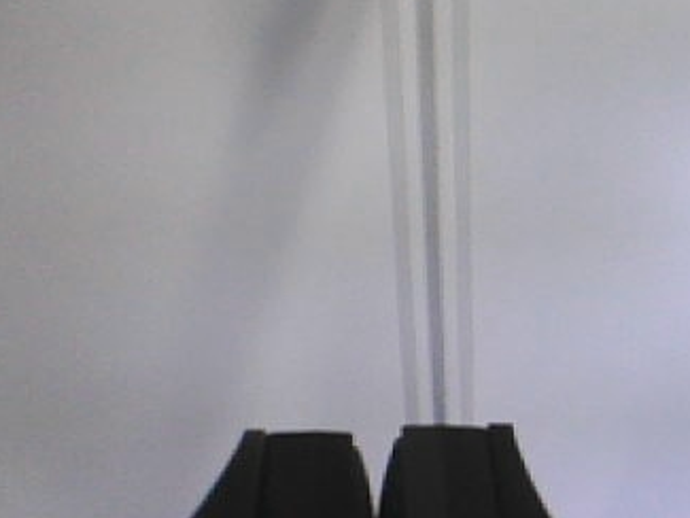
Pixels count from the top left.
**Question:** From the viewpoint of this shot, is point (x=251, y=215) under 13 inches away?
**Answer:** No

**Question:** Can you tell how far point (x=623, y=13) is from the camera, in inches?
**Answer:** 26.3

**Question:** When you look at this picture and think about how far things are from the camera, which would you say is nearer, point (x=480, y=311) or point (x=22, y=442)?
**Answer:** point (x=480, y=311)

**Question:** Say the depth of point (x=516, y=417). (in inches)
**Answer:** 34.2

**Question:** Give me the depth of point (x=618, y=391). (in inches)
**Answer:** 33.8

**Question:** Tell me the distance from the camera to point (x=523, y=270). (in inches)
**Answer:** 31.8

